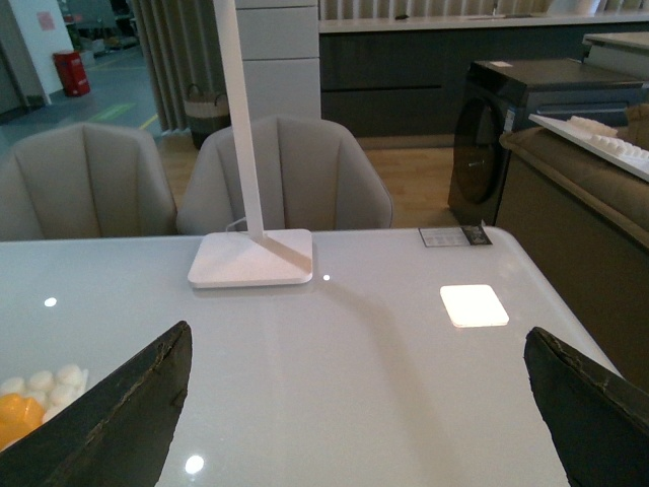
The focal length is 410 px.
[request] Estimate how far pixel <376, 402> lies from pixel <315, 369> in the physical scene. Use centimetres.
[reply] ~9.5 cm
[request] Need depth of pixel <316, 199> from the camera. Use centimetres.
[reply] ~101.2 cm
[request] From this vantage point, how far off is pixel <376, 402>, in centimetres?
[reply] ~51.7 cm
